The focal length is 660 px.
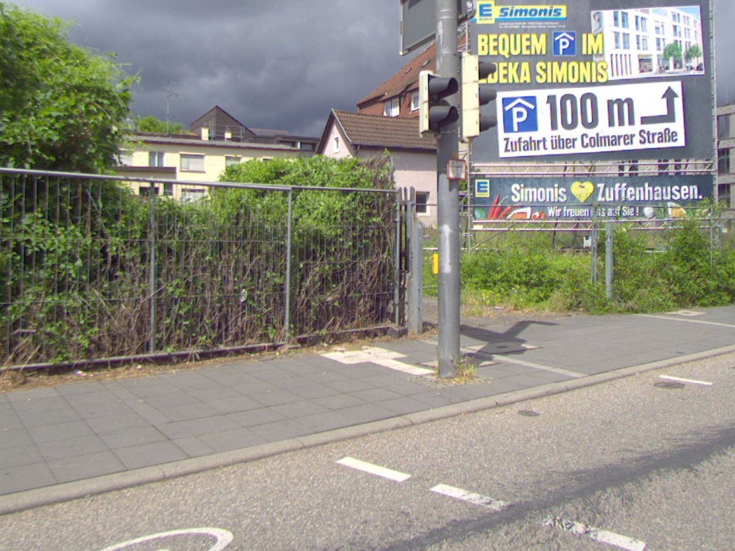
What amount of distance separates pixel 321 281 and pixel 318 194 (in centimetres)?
115

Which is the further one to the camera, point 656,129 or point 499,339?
point 656,129

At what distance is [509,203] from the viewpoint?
16128 mm

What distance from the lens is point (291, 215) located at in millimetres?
8377

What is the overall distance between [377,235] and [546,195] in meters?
8.43

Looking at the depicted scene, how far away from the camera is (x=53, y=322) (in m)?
6.88

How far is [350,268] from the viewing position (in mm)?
8791

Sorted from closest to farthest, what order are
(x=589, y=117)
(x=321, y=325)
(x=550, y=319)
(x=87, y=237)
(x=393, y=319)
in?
(x=87, y=237) < (x=321, y=325) < (x=393, y=319) < (x=550, y=319) < (x=589, y=117)

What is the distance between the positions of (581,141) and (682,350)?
8.76m

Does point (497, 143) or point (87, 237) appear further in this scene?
point (497, 143)

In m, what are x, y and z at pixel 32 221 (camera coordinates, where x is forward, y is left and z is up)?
(6.59, 3.41, 0.53)

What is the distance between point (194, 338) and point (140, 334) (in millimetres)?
603

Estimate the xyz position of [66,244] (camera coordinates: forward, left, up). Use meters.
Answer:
(6.73, 3.11, 0.31)

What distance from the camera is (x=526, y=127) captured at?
52.5 ft

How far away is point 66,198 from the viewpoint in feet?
23.1

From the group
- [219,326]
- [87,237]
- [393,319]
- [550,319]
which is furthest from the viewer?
[550,319]

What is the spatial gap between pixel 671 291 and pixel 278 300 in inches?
329

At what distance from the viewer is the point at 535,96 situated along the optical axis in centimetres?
1593

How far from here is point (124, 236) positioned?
7.11 metres

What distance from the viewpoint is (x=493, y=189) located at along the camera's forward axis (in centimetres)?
1606

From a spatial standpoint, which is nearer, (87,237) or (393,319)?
(87,237)

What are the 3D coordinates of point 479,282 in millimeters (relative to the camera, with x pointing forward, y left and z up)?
(14391, -2447, -124)

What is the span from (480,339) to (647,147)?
9.67 m
